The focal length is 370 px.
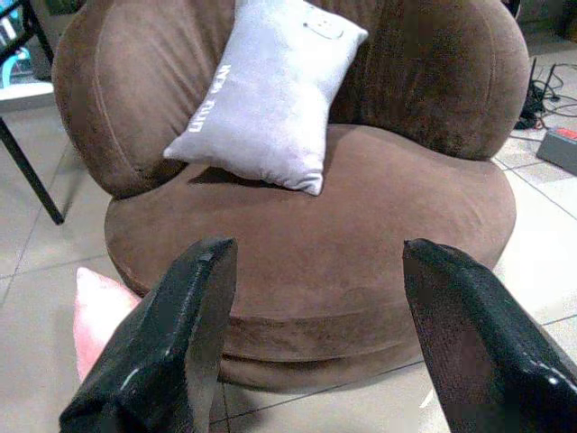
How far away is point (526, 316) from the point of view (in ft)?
0.22

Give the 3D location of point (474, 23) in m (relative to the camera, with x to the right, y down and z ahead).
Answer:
(0.341, -0.358, 0.679)

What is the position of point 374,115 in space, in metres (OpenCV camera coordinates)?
(0.196, -0.237, 0.862)

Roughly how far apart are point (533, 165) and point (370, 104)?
0.85 m

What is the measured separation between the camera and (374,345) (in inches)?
24.11

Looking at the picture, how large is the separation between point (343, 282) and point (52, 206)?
3.563ft

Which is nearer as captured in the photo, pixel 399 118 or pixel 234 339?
pixel 234 339

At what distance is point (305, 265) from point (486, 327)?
0.48 m

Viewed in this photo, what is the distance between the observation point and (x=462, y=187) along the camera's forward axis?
0.66 meters

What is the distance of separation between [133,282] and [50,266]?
26.85 inches

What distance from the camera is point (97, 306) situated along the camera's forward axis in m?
0.55

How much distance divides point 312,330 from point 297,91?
39.3cm

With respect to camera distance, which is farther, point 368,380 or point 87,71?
point 368,380

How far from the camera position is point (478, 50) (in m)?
0.68

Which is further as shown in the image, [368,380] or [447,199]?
[368,380]

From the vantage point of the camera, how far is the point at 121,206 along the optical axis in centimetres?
69.9

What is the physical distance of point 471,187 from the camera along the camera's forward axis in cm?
66.9

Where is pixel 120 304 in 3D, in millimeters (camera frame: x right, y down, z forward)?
(-258, 132, 557)

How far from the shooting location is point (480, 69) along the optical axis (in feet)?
2.22

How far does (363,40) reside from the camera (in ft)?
2.53

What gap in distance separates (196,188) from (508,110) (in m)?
0.60
